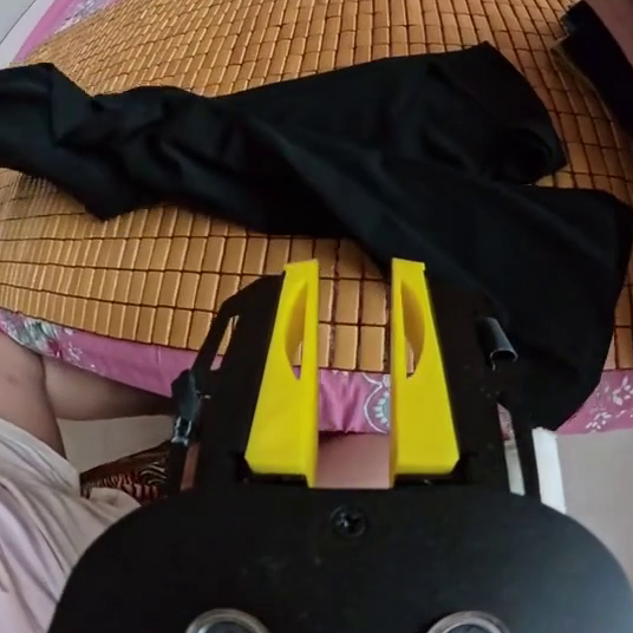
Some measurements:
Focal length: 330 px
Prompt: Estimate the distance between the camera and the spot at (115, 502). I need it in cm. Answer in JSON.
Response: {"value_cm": 33}

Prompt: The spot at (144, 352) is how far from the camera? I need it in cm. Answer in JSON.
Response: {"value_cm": 38}

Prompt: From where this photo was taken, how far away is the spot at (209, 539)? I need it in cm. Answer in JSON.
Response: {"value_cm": 5}

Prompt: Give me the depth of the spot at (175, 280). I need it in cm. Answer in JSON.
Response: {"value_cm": 37}

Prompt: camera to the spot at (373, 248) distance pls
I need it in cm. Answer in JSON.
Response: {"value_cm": 30}

